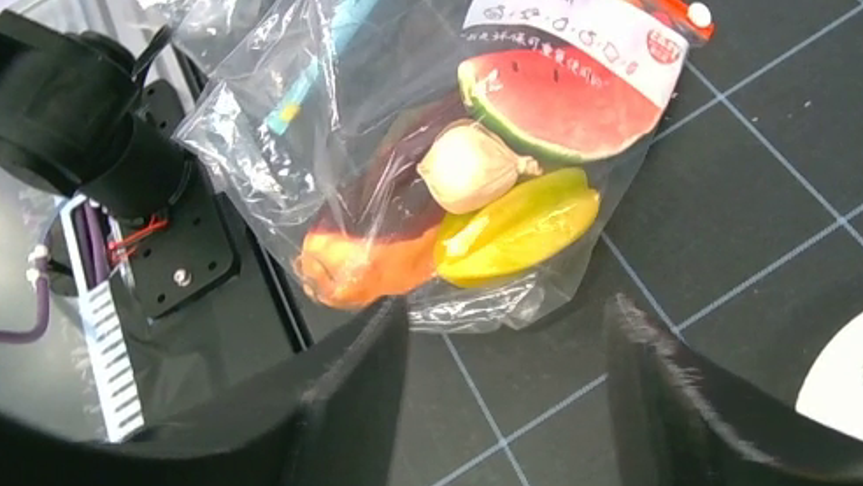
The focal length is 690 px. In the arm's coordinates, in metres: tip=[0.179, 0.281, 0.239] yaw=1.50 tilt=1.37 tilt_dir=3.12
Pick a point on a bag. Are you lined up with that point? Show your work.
Bag: pixel (356, 39)
Where the gripper would land if lowered straight down: (620, 471)
Error right in the image ≈ -0.102 m
Error up in the image ≈ 0.187 m
Image right, in the arm's axes = (cos(yaw), sin(yaw)) = (cos(1.50), sin(1.50)) = (0.071, 0.997)
Image up, in the arm's axes = (-sin(yaw), cos(yaw)) = (-0.997, 0.071)
Move = error right · image right + error up · image up = -0.102 · (0.071, 0.997) + 0.187 · (-0.997, 0.071) = (-0.194, -0.088) m
Target = tip + move = (0.179, 0.281) + (-0.194, -0.088) = (-0.015, 0.193) m
Distance to move = √((-0.194)² + (-0.088)²) = 0.213 m
Lined up (within 0.02 m)? 0.213 ≥ 0.02, so no
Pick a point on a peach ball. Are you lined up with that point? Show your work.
Peach ball: pixel (470, 167)
Where the gripper would land if lowered straight down: (620, 471)
Error right in the image ≈ -0.052 m
Error up in the image ≈ 0.128 m
Image right, in the arm's axes = (cos(yaw), sin(yaw)) = (cos(1.50), sin(1.50)) = (0.071, 0.997)
Image up, in the arm's axes = (-sin(yaw), cos(yaw)) = (-0.997, 0.071)
Move = error right · image right + error up · image up = -0.052 · (0.071, 0.997) + 0.128 · (-0.997, 0.071) = (-0.131, -0.043) m
Target = tip + move = (0.179, 0.281) + (-0.131, -0.043) = (0.048, 0.238) m
Distance to move = √((-0.131)² + (-0.043)²) = 0.138 m
Lined up (within 0.02 m)? 0.138 ≥ 0.02, so no
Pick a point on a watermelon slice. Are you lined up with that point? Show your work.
Watermelon slice: pixel (558, 109)
Where the gripper would land if lowered straight down: (620, 471)
Error right in the image ≈ -0.012 m
Error up in the image ≈ 0.166 m
Image right, in the arm's axes = (cos(yaw), sin(yaw)) = (cos(1.50), sin(1.50)) = (0.071, 0.997)
Image up, in the arm's axes = (-sin(yaw), cos(yaw)) = (-0.997, 0.071)
Move = error right · image right + error up · image up = -0.012 · (0.071, 0.997) + 0.166 · (-0.997, 0.071) = (-0.166, 0.000) m
Target = tip + move = (0.179, 0.281) + (-0.166, 0.000) = (0.013, 0.281) m
Distance to move = √((-0.166)² + 0.000²) = 0.166 m
Lined up (within 0.02 m)? 0.166 ≥ 0.02, so no
